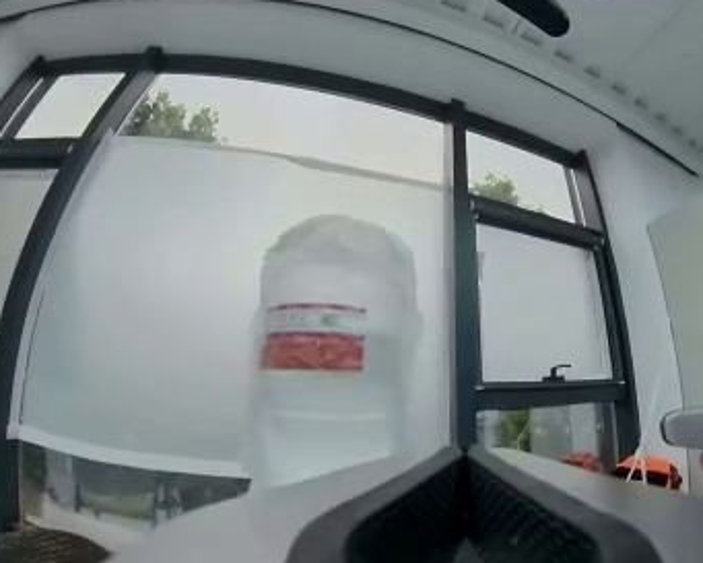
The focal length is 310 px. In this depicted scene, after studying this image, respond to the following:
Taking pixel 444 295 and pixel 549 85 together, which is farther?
pixel 549 85

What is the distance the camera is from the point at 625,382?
3.408 feet

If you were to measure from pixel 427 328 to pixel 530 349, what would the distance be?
468mm

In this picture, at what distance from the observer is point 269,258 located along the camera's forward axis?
0.529 m

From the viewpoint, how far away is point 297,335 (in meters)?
0.462

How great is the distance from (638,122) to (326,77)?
1929mm

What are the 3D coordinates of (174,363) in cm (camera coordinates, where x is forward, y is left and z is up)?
(105.0, 61.1, -26.5)

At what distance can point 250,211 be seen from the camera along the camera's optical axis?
1265 mm

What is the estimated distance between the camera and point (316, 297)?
1.564ft

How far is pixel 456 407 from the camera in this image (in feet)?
3.189

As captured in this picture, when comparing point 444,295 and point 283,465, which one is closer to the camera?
point 283,465

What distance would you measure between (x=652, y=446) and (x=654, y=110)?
7.232 ft

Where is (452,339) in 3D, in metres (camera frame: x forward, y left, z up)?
(1.077, -0.359, -0.212)

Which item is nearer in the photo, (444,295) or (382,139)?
(444,295)

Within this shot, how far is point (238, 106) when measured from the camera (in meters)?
1.487

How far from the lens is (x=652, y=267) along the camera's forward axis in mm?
1016

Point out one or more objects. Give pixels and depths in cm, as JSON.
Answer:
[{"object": "bottle", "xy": [332, 361], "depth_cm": 44.1}]

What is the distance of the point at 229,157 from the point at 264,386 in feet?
3.904
